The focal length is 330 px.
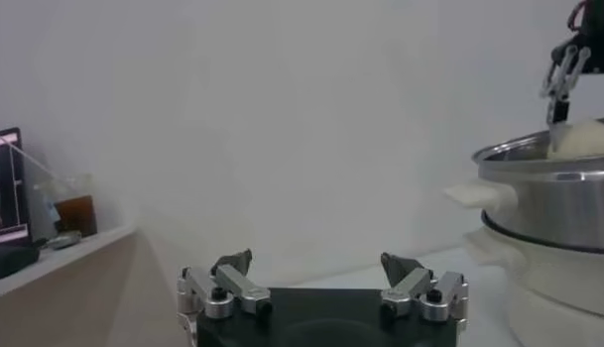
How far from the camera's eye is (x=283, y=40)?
0.661 meters

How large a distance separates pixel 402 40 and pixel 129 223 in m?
0.696

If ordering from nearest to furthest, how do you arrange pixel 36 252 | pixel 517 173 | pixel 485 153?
pixel 517 173
pixel 485 153
pixel 36 252

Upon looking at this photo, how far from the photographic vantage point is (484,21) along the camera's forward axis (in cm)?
63.3

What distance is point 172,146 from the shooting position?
2.285 ft

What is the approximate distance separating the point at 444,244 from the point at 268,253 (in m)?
0.374

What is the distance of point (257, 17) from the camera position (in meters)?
0.660

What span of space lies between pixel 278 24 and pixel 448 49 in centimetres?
34.3

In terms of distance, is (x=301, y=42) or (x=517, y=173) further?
(x=301, y=42)

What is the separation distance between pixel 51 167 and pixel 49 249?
22.6 centimetres

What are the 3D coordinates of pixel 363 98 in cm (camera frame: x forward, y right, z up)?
(66.1, 12.5, 15.1)

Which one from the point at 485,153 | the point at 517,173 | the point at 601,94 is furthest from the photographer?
the point at 601,94

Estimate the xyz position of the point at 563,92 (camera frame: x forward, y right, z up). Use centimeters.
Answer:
(38.1, 31.1, 9.6)

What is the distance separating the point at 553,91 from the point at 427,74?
0.282m

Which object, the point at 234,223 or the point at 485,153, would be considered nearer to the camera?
the point at 485,153

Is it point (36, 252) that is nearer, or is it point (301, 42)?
point (36, 252)

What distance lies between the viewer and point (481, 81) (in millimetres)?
642

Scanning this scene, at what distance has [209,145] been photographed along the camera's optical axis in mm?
691

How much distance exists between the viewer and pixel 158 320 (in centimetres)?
74.3

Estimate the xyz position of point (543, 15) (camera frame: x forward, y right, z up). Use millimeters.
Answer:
(624, 469, 306)

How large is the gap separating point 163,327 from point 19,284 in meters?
0.368

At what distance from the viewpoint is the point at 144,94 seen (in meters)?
0.689

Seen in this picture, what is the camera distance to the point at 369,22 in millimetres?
647
